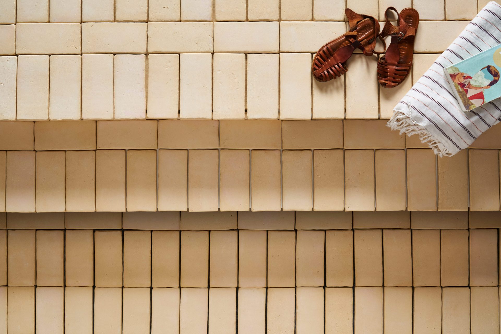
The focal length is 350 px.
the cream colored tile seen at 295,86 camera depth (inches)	42.4
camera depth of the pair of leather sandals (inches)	42.3
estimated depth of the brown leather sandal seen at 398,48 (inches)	42.4
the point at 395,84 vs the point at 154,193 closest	point at 395,84
